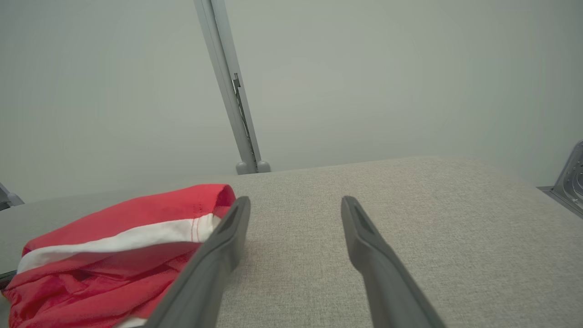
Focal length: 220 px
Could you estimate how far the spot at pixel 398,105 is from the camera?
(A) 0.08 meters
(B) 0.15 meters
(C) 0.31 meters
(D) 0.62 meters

D

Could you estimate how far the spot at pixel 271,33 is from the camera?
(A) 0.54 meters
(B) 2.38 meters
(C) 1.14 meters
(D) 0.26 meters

A

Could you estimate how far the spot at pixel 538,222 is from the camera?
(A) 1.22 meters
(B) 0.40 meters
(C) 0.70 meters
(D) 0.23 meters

D

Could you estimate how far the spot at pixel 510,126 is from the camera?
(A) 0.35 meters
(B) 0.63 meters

B

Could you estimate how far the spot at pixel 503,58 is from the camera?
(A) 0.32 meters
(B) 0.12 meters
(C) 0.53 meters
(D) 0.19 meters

C

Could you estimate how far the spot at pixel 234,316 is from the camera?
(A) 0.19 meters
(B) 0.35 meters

A

